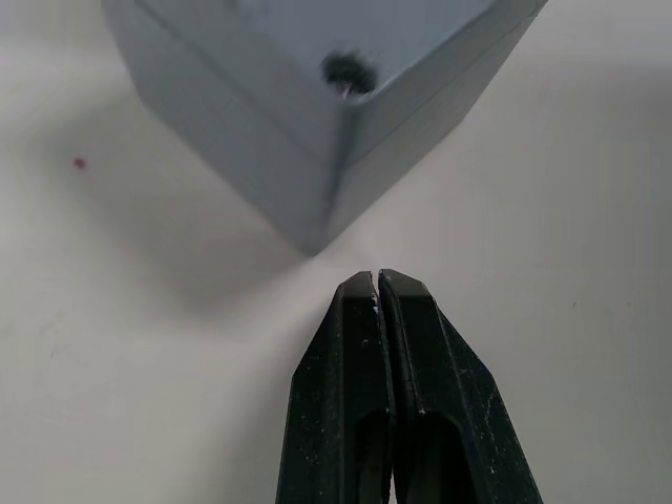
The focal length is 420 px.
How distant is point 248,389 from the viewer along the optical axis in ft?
0.320

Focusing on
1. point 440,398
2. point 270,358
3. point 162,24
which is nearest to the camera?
point 440,398

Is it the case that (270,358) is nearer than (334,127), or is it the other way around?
(334,127)

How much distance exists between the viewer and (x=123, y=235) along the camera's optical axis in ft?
0.355

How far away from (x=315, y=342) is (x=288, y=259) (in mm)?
44

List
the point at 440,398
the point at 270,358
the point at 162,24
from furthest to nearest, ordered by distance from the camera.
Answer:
1. the point at 270,358
2. the point at 162,24
3. the point at 440,398

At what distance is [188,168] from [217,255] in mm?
29

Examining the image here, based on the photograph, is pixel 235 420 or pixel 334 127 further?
pixel 235 420

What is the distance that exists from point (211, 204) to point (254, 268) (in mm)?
23

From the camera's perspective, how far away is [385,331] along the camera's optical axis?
0.236 feet

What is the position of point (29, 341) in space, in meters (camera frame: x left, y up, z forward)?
(0.074, -0.022, 0.097)

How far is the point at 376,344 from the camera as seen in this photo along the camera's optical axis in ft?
0.223

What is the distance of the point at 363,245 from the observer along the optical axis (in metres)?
0.117

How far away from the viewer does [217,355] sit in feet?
0.327

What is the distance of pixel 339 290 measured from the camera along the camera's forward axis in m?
0.080

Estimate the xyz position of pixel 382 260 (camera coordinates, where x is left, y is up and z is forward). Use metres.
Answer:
(-0.013, -0.003, 0.116)

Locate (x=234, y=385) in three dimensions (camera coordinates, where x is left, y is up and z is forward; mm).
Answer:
(24, -32, 97)

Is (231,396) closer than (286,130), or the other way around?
(286,130)

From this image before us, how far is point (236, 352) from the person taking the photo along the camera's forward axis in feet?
0.330

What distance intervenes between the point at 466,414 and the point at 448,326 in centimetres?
1.7

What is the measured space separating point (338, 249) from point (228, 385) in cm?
4.5

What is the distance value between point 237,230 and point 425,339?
0.215 feet

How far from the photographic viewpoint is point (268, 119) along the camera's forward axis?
72 mm
